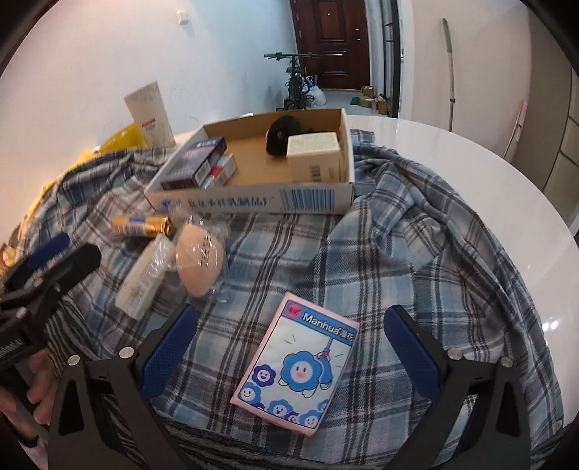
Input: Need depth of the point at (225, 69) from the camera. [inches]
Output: approximately 47.7 in
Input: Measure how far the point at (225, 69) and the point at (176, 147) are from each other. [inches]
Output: approximately 51.6 in
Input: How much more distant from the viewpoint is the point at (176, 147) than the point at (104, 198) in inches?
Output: approximately 5.8 in
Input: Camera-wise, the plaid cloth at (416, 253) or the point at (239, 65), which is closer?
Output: the plaid cloth at (416, 253)
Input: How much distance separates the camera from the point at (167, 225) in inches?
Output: approximately 7.5 in
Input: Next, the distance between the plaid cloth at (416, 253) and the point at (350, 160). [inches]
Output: approximately 4.1 in
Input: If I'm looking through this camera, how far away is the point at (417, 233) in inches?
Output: approximately 6.5 in
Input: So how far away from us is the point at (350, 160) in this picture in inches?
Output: approximately 7.7 in
